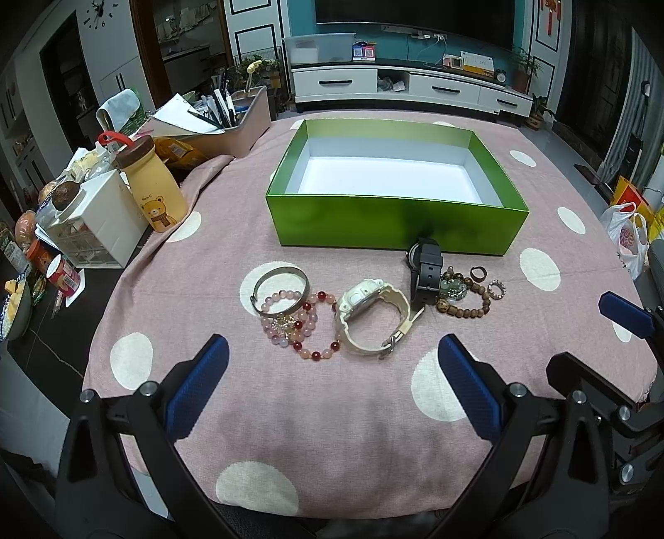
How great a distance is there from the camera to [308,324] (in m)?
0.226

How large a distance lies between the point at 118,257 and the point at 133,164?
0.138 m

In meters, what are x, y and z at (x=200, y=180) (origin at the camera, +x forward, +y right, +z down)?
(0.372, -0.222, -0.139)

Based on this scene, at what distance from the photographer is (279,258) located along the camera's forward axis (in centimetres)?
28.1

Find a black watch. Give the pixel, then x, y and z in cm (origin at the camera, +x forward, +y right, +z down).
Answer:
(425, 270), at (20.2, 7.8, 0.6)

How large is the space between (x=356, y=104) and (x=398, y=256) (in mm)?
1824

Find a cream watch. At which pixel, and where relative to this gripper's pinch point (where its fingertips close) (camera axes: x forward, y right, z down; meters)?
(374,319), offset (0.099, 0.039, 0.018)

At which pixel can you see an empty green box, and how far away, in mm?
[394, 222], 243 mm

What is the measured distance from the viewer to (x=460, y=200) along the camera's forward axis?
0.325 meters

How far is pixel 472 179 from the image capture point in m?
0.350

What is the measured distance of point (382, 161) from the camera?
0.389 meters

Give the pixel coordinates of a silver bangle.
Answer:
[281, 288]

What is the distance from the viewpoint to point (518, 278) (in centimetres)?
24.2

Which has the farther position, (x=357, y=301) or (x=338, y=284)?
(x=338, y=284)

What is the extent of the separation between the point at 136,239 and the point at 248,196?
200 mm

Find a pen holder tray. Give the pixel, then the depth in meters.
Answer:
(237,120), 0.414 meters

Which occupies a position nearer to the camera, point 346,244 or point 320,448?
point 320,448

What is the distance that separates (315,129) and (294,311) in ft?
0.951

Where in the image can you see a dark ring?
(478, 274)

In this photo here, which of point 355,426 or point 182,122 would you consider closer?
point 355,426

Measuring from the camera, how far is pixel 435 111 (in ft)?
5.402

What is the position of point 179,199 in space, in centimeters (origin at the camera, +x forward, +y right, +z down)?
(32.5, -23.0, -9.5)

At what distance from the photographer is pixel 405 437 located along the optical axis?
0.532 feet
